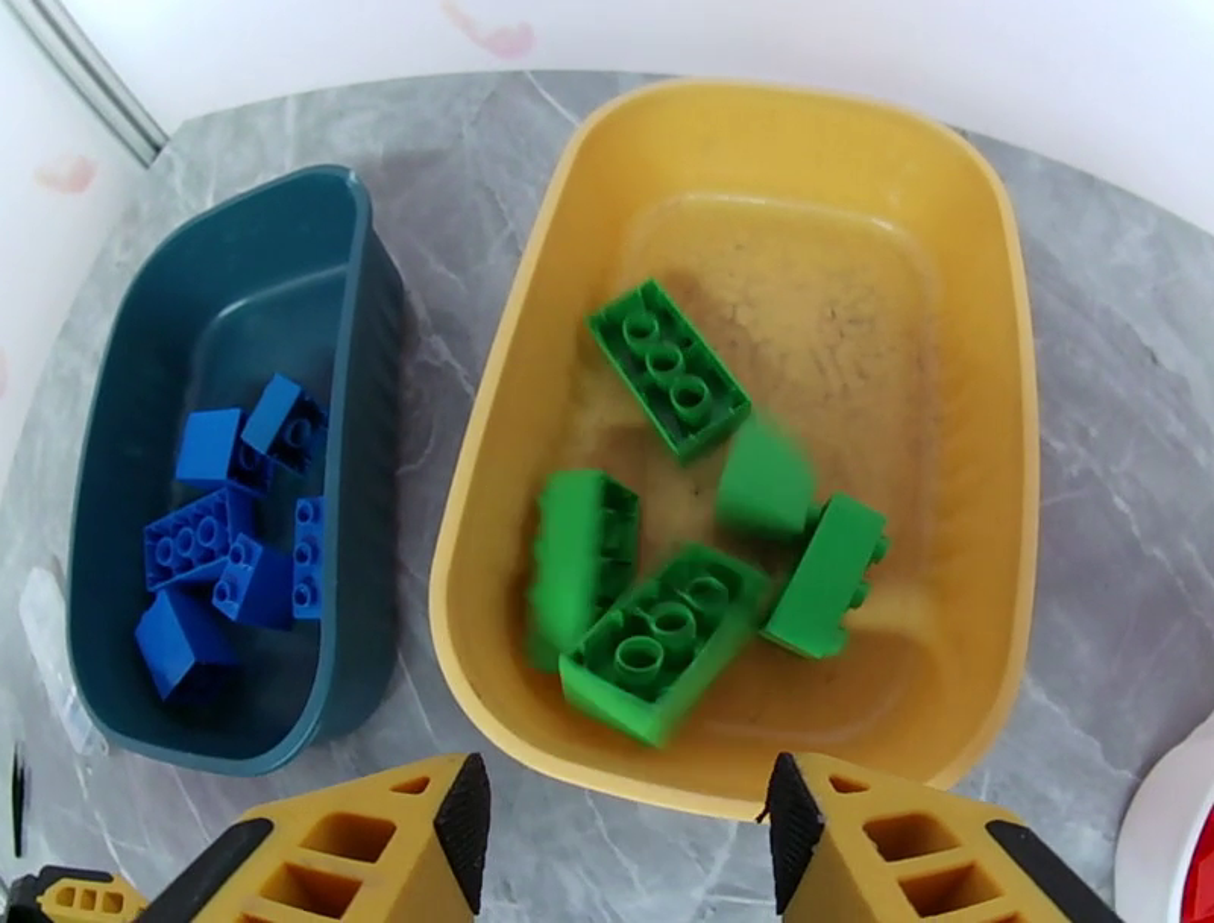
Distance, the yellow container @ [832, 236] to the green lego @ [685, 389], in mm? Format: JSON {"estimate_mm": 107}
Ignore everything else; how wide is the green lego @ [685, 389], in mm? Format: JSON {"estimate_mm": 30}
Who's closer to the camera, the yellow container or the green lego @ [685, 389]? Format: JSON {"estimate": "green lego"}
